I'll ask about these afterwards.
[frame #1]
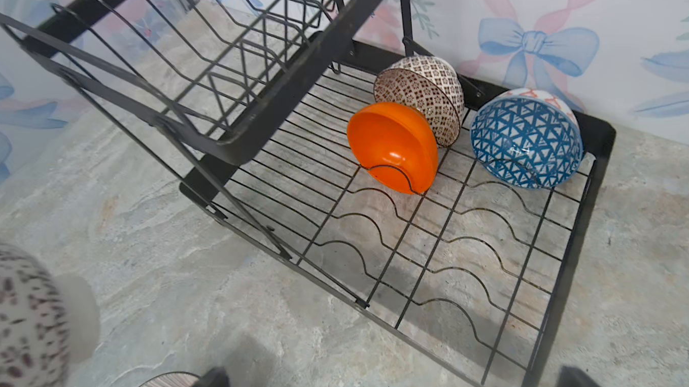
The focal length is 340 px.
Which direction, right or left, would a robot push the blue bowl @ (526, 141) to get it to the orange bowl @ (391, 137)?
left
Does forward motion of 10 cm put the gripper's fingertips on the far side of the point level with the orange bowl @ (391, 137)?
no
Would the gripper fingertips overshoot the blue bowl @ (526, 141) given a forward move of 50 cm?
yes
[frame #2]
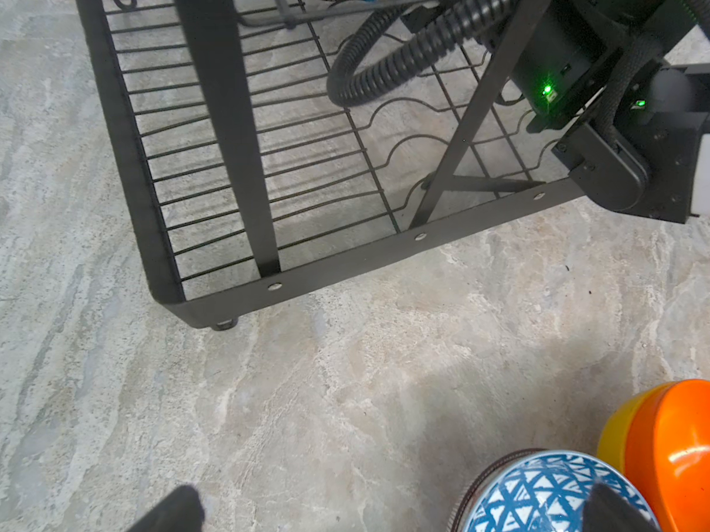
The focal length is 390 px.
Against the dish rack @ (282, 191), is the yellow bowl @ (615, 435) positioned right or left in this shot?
right
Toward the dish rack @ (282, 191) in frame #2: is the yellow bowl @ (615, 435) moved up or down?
up
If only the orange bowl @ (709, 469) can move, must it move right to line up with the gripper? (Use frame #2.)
no
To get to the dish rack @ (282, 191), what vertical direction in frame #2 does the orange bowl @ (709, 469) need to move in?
up
